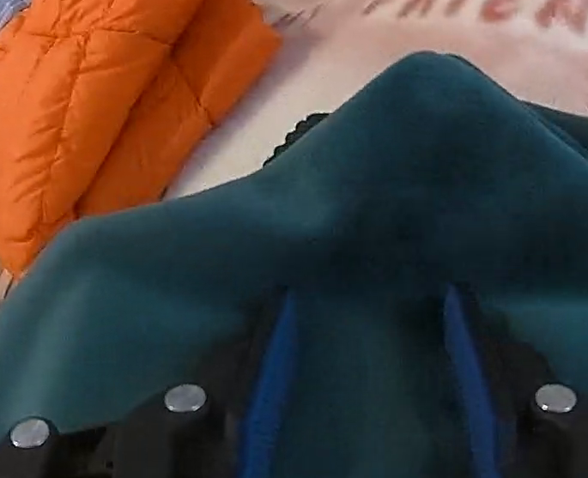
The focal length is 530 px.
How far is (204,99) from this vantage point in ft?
0.958

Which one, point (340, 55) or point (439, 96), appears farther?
point (340, 55)

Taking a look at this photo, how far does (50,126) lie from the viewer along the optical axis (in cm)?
26.8

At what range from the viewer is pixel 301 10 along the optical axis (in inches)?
13.82

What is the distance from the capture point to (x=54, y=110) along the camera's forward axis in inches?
10.61

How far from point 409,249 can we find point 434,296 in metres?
0.014

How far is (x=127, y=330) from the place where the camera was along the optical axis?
5.25 inches

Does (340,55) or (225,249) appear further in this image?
(340,55)

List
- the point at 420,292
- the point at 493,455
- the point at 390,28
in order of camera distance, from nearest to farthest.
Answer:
the point at 493,455 → the point at 420,292 → the point at 390,28

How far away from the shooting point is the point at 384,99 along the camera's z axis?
0.449ft

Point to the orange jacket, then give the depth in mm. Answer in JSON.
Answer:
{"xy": [115, 113], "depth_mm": 276}

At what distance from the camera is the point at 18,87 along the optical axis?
1.059 feet

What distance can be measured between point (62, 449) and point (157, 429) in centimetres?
2.0

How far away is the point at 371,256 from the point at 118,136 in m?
0.206

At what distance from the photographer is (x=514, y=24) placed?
0.720ft

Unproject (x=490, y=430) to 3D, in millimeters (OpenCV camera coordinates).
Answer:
(31, 32, 79)

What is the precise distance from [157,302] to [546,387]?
0.097m

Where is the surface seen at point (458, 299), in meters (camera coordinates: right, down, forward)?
(0.037, 0.014, 0.117)
